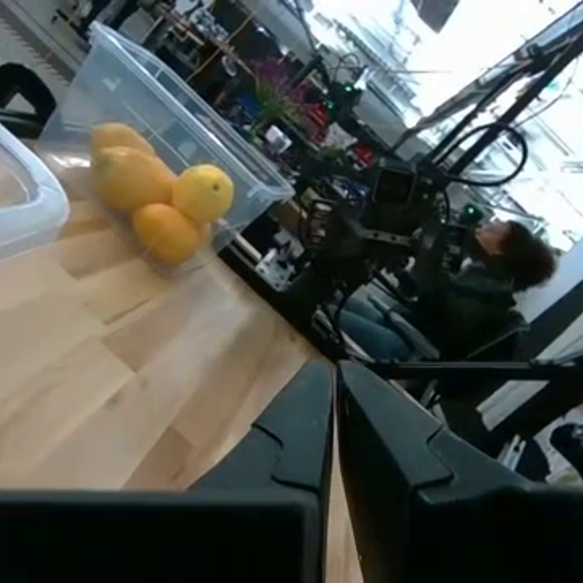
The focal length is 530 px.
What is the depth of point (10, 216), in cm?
14.0
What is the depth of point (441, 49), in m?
4.817
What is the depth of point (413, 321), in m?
2.094
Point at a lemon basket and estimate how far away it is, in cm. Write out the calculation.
Location: (141, 148)
Edge pixels: (70, 86), (233, 237)
Span in pixels = √((233 − 70)² + (237 − 86)²) = 222 px
Actual span ≈ 22.5 cm
Depth = focal length × actual span / span in pixels = 530 × 22.5 / 222 = 53.7 cm
